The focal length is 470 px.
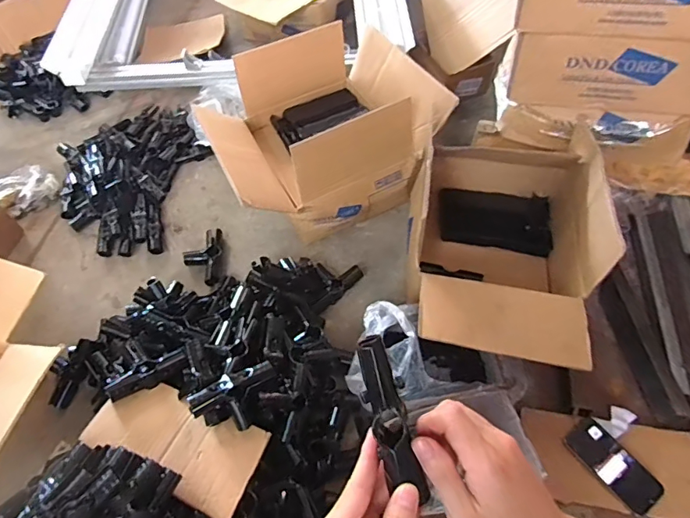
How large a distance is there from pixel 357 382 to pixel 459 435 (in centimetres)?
48.9

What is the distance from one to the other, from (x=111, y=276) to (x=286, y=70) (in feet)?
2.024

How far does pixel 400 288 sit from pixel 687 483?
0.547m

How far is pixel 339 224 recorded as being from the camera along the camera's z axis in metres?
1.030

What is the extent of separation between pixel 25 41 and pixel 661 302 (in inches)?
74.48

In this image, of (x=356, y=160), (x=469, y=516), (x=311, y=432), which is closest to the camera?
(x=469, y=516)

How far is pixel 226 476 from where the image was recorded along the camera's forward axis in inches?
25.51

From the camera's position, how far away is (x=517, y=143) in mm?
1005

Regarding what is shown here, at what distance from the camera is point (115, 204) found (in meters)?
1.054

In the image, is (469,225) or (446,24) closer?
(469,225)

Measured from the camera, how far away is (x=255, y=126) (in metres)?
1.110

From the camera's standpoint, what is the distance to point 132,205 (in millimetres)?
1053

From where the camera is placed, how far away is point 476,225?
3.447 feet

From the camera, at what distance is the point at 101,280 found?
3.241ft

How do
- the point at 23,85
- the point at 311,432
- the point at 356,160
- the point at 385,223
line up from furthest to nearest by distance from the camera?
the point at 23,85 → the point at 385,223 → the point at 356,160 → the point at 311,432

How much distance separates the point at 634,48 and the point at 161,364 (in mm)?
904

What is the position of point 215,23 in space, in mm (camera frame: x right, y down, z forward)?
(-433, -770, 1531)

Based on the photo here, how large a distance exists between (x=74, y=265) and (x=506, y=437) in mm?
973

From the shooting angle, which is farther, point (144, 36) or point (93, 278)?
point (144, 36)

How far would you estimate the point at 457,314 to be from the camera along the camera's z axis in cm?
80.3

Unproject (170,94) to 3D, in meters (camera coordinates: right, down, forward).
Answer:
(-0.514, -0.480, 1.343)

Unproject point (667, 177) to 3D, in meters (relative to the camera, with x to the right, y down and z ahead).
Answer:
(0.648, -0.163, 1.034)

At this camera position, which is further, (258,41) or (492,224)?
(258,41)
